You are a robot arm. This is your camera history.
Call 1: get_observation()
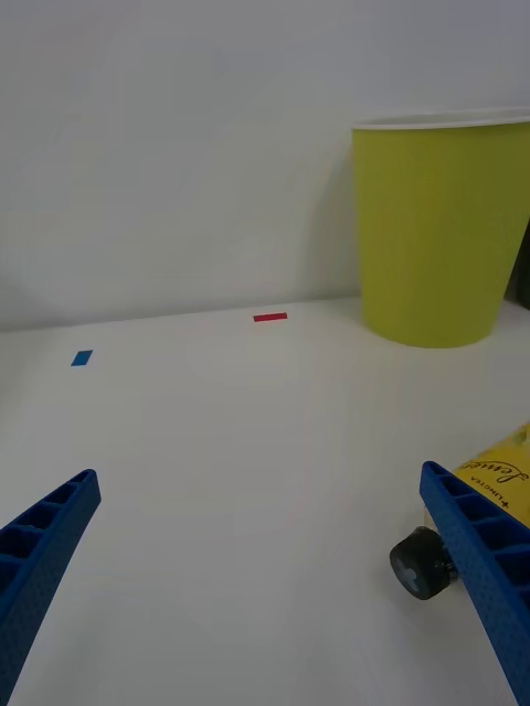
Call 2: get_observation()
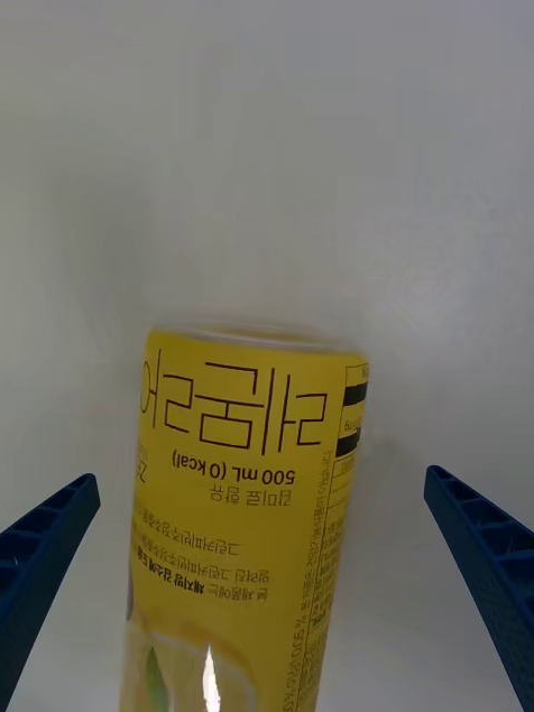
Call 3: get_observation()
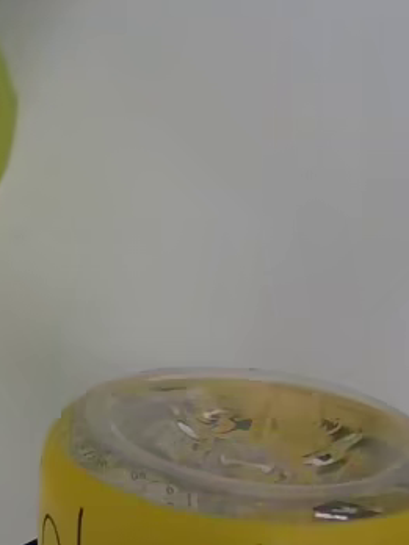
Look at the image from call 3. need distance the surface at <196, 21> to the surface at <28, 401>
Close to 18.8 cm.

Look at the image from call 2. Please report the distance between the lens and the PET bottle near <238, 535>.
The depth is 10.2 cm.

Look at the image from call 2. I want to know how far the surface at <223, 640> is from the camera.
Approximately 10.7 cm.

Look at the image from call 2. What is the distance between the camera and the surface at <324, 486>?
I'd estimate 10.7 cm.

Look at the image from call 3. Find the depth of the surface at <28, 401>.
25.8 cm or so.

